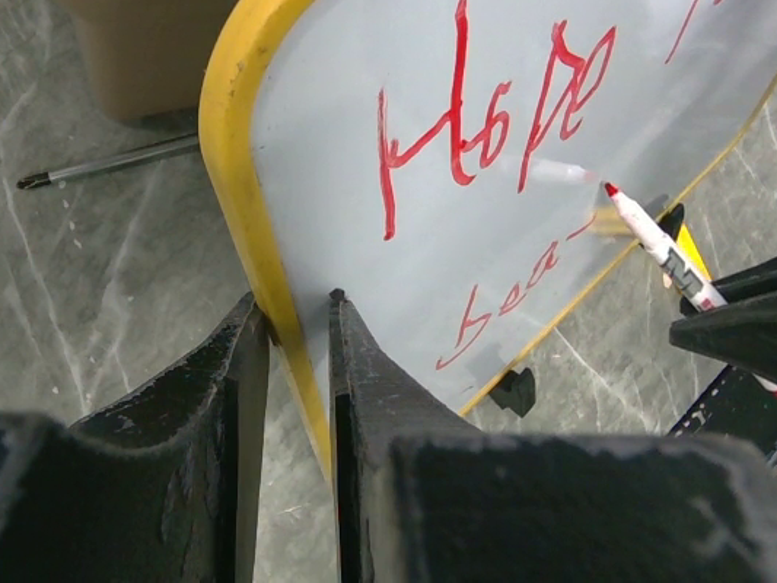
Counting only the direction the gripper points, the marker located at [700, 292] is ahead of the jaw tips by 6.2 cm.
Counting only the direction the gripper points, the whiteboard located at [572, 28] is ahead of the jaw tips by 4.5 cm.
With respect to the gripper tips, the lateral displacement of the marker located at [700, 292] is 15.6 cm to the right.
